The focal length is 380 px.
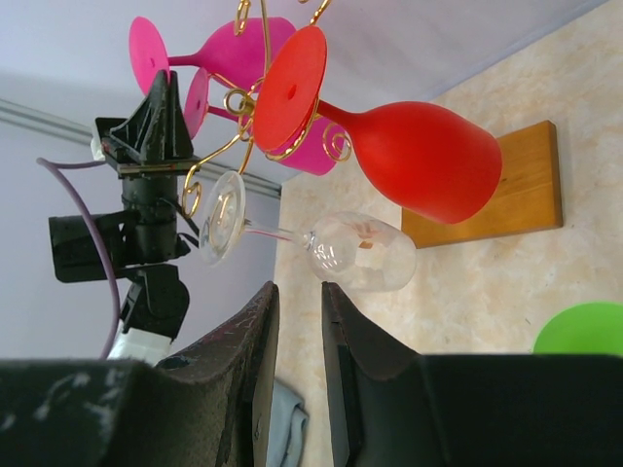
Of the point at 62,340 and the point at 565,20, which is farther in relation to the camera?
the point at 62,340

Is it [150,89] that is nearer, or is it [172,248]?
[150,89]

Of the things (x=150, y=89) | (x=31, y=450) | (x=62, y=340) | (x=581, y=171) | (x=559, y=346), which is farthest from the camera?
(x=62, y=340)

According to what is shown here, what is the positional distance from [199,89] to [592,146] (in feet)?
1.338

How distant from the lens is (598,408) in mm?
32

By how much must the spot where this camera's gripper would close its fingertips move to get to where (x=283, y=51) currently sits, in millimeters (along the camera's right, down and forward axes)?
(-13, -136, 87)

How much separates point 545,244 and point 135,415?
46.0cm

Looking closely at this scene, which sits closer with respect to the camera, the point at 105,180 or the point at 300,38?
the point at 300,38

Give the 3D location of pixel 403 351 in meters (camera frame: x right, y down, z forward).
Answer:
(0.019, 0.024, 0.081)

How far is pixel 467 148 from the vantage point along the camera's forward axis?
0.261 metres

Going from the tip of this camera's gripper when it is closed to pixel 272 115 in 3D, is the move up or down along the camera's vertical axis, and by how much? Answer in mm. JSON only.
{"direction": "up", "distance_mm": 94}

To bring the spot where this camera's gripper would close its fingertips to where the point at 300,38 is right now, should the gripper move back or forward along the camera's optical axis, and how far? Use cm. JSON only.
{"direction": "forward", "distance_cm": 7.1}

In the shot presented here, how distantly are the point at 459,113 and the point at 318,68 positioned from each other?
413 millimetres

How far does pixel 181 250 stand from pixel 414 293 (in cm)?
32.1

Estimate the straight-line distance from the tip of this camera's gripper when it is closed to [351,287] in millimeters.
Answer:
172

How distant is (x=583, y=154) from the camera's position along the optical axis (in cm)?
39.5

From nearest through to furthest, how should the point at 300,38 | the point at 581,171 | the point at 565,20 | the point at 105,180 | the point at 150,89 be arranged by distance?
1. the point at 300,38
2. the point at 150,89
3. the point at 581,171
4. the point at 565,20
5. the point at 105,180

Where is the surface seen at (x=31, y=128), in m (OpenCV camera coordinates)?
(-0.535, -0.206, 0.721)

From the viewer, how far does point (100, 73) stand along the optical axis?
613mm

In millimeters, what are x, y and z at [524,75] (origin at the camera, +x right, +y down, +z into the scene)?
(265, -201, 470)

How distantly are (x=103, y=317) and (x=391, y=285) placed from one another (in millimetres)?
641

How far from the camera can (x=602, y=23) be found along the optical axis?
408mm

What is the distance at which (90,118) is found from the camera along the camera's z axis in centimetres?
73.7

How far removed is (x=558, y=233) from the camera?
40.0cm

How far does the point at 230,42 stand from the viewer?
1.180 ft

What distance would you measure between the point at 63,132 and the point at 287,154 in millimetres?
723

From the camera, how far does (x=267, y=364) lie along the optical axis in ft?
0.354
